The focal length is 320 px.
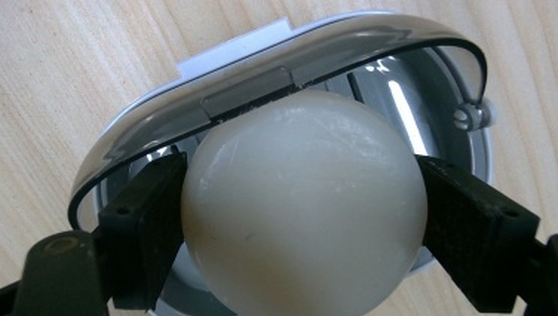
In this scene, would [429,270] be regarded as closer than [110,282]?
No

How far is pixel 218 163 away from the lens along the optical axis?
0.251ft

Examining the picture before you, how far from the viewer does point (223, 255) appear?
0.268ft

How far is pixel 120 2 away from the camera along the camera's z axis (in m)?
0.126

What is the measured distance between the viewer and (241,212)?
78 millimetres

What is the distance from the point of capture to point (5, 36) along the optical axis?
125 millimetres

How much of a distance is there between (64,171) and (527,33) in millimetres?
215

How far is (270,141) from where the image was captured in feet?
0.246

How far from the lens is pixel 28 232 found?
0.148 metres

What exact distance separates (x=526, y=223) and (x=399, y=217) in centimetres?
2.5

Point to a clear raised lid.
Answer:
[371, 39]

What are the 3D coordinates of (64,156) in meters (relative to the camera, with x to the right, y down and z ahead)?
(-0.096, -0.001, 0.140)

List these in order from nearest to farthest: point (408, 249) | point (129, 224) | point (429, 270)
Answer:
1. point (129, 224)
2. point (408, 249)
3. point (429, 270)

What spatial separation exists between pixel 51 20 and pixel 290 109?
0.377ft

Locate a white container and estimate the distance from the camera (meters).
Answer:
(248,46), 0.132 meters

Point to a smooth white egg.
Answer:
(304, 199)

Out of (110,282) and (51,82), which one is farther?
(51,82)

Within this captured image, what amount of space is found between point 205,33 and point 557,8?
0.498ft

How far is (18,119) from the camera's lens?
0.441 ft

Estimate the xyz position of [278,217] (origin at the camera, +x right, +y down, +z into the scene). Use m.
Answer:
(0.000, 0.014, 0.078)
